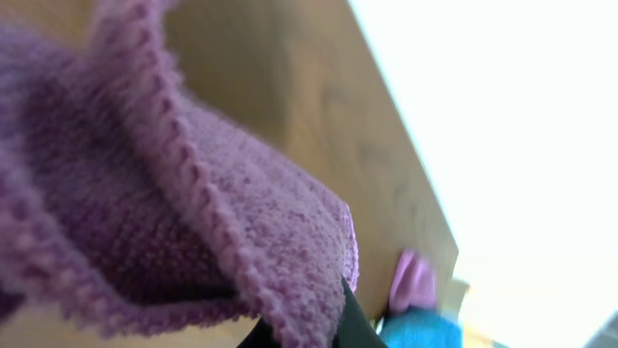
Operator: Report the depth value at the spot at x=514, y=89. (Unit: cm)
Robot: around 40.4 centimeters
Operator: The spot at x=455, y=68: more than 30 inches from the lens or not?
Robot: no
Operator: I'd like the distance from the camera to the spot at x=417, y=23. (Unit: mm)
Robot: around 359 millimeters
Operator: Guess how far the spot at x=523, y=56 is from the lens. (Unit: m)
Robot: around 0.359 meters
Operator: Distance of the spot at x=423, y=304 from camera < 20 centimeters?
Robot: no
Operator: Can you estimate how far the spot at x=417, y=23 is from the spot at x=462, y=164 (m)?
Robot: around 0.315 meters
